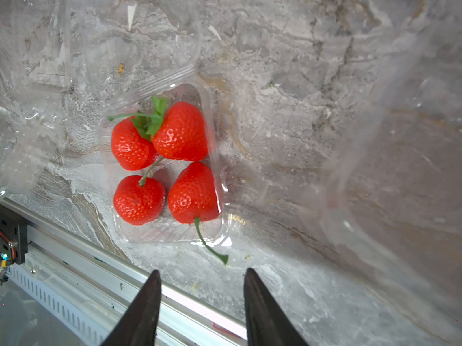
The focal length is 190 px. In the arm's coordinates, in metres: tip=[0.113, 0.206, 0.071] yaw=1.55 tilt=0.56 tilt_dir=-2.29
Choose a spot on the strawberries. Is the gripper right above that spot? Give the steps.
Strawberries: pixel (182, 131)
Going straight down, the gripper lands at: (240, 232)
Error right in the picture ~ -0.029 m
Error up in the picture ~ 0.070 m
Picture right, in the arm's axes = (cos(yaw), sin(yaw)) = (cos(1.55), sin(1.55)) = (0.021, 1.000)
Picture up, in the arm's axes = (-sin(yaw), cos(yaw)) = (-1.000, 0.021)
Move = error right * picture right + error up * picture up = -0.029 * (0.021, 1.000) + 0.070 * (-1.000, 0.021) = (-0.071, -0.028) m
Goal = tip + move = (0.113, 0.206) + (-0.071, -0.028) = (0.042, 0.178) m
Distance to move = sqrt((-0.071)**2 + (-0.028)**2) = 0.076 m
Lined up (within 0.02 m)? 0.076 >= 0.02, so no
